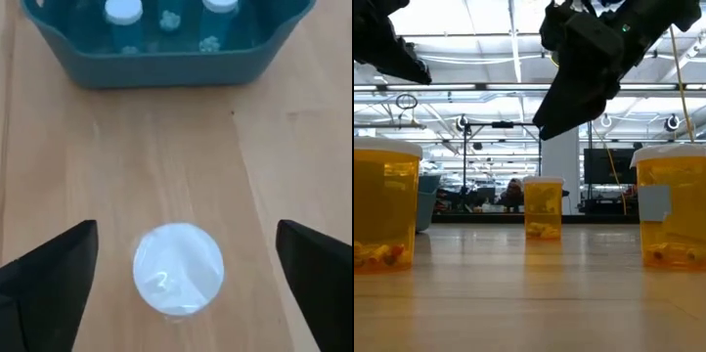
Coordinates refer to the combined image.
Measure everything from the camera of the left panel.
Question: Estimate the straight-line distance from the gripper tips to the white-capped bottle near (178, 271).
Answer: 0.051 metres

